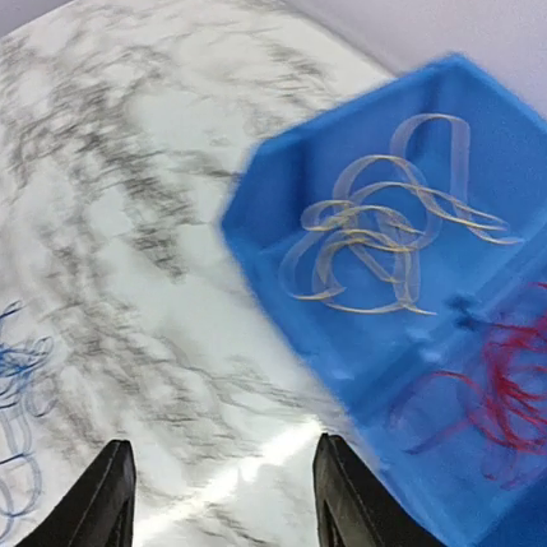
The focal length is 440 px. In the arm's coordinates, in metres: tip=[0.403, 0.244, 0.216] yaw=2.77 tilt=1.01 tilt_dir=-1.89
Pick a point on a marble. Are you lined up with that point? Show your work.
Marble: at (58, 176)
Where the gripper would land if it went straight down: (250, 475)
Gap right in the image ≈ -0.183 m
Gap up in the image ≈ 0.273 m
Image right, in the arm's axes = (cos(yaw), sin(yaw)) = (cos(2.77), sin(2.77)) = (-0.932, 0.363)
Image up, in the arm's axes = (-sin(yaw), cos(yaw)) = (-0.363, -0.932)
Move = gap right × image right + gap up × image up = -0.183 × (-0.932, 0.363) + 0.273 × (-0.363, -0.932) = (0.071, -0.321) m
New position = tip + move = (0.403, 0.244) + (0.071, -0.321) = (0.474, -0.077) m
Distance to move = √(0.071² + (-0.321)²) = 0.329 m
Lined up (within 0.02 m)? 0.329 ≥ 0.02, so no
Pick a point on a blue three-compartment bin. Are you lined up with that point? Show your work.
Blue three-compartment bin: at (531, 177)
Where the gripper would land if it went straight down: (250, 475)
Gap right in the image ≈ 0.227 m
Gap up in the image ≈ 0.177 m
Image right, in the arm's axes = (cos(yaw), sin(yaw)) = (cos(2.77), sin(2.77)) = (-0.932, 0.363)
Image up, in the arm's axes = (-sin(yaw), cos(yaw)) = (-0.363, -0.932)
Move = gap right × image right + gap up × image up = 0.227 × (-0.932, 0.363) + 0.177 × (-0.363, -0.932) = (-0.276, -0.083) m
New position = tip + move = (0.403, 0.244) + (-0.276, -0.083) = (0.127, 0.161) m
Distance to move = √((-0.276)² + (-0.083)²) = 0.288 m
Lined up (within 0.02 m)? 0.288 ≥ 0.02, so no
